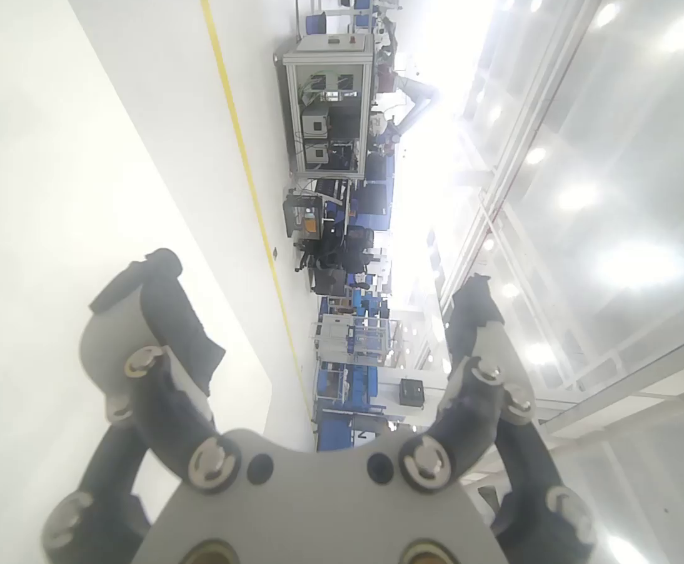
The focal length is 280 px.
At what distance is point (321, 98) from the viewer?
2.863 metres

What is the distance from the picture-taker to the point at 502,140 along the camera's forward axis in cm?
629.4

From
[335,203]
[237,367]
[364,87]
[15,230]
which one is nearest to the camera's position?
[15,230]

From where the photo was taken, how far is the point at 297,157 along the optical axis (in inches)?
122.18

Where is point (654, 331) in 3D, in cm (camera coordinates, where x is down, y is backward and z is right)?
(63.9, -398.4, 413.0)

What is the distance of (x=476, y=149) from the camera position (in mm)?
6765

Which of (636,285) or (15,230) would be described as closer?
(15,230)

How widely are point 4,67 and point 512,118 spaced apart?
7692 mm

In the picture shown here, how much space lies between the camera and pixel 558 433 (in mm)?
5311

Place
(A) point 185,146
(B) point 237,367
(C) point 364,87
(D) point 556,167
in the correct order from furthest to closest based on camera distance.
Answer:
1. (D) point 556,167
2. (C) point 364,87
3. (A) point 185,146
4. (B) point 237,367

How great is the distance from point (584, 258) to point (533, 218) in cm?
135.1

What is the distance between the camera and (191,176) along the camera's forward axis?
1.398 m

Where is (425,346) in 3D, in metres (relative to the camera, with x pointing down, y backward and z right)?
(1.591, -7.209, 2.054)

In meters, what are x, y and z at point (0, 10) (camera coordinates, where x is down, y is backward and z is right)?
(-0.191, -0.174, -0.240)

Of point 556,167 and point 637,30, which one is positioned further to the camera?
point 556,167

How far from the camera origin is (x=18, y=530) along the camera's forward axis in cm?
21.5

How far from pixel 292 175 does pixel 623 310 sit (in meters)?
5.092

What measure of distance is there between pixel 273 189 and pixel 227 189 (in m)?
0.941

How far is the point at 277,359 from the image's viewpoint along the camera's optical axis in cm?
337.2

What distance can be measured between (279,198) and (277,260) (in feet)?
2.178

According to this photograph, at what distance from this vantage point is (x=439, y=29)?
5645 millimetres

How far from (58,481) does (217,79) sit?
1.992 meters
